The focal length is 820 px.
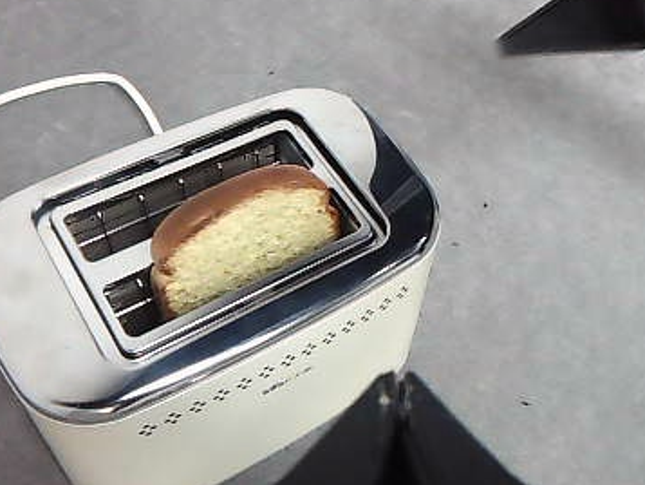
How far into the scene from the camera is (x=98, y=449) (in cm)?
43.0

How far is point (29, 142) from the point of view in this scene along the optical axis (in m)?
0.726

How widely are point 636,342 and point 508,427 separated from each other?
133 millimetres

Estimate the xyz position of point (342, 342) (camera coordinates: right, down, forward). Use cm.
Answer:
(1.2, 5.9, 47.9)

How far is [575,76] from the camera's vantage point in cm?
80.1

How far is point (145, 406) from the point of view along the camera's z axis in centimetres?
40.6

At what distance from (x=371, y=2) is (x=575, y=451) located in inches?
19.83

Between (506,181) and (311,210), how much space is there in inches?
12.85

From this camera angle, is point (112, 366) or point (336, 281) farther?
point (336, 281)

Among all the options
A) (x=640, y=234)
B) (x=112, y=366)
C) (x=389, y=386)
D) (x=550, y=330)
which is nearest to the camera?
(x=389, y=386)

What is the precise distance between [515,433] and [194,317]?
27.9 centimetres

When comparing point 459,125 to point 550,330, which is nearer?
point 550,330

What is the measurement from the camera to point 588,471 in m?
0.570

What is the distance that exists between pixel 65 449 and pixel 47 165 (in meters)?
0.336

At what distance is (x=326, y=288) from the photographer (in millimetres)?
441

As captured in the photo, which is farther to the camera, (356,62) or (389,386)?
(356,62)

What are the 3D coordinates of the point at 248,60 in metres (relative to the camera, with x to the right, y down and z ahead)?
(-0.070, -0.175, 0.796)

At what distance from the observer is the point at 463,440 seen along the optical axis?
102mm

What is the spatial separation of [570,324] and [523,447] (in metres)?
0.114

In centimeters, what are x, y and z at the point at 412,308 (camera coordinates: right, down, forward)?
(5.7, 4.2, 51.3)

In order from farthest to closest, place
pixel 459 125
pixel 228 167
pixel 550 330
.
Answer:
pixel 459 125
pixel 550 330
pixel 228 167

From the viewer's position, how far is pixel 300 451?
0.573m

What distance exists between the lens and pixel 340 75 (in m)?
0.790
